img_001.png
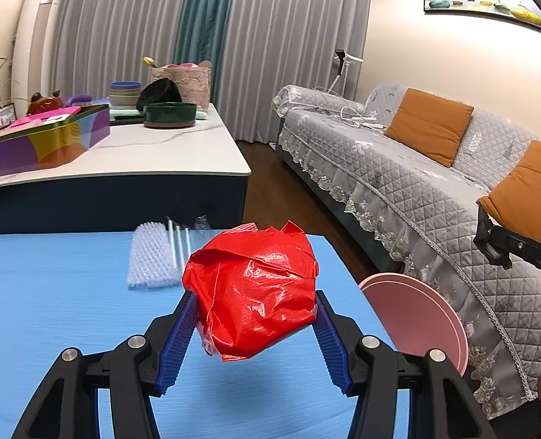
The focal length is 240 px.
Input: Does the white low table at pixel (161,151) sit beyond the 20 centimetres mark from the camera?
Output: Yep.
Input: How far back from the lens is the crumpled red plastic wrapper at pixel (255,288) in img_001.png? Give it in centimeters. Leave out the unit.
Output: 10.3
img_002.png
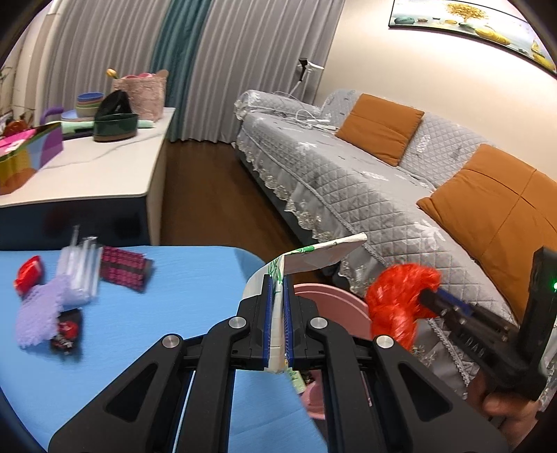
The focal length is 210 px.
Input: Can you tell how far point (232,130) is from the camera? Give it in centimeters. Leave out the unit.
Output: 196.9
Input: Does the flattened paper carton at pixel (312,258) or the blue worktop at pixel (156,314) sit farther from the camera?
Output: blue worktop
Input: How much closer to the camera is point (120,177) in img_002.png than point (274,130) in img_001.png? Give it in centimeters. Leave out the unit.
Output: 189.0
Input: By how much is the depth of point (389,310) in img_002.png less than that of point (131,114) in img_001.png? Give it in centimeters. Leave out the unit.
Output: 40.6
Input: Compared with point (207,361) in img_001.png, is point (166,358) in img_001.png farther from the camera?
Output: Nope.
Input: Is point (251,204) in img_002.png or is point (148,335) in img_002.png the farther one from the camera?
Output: point (251,204) in img_002.png
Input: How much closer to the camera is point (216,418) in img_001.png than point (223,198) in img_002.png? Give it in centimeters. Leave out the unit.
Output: 96.7
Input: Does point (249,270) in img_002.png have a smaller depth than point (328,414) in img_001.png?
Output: Nope.
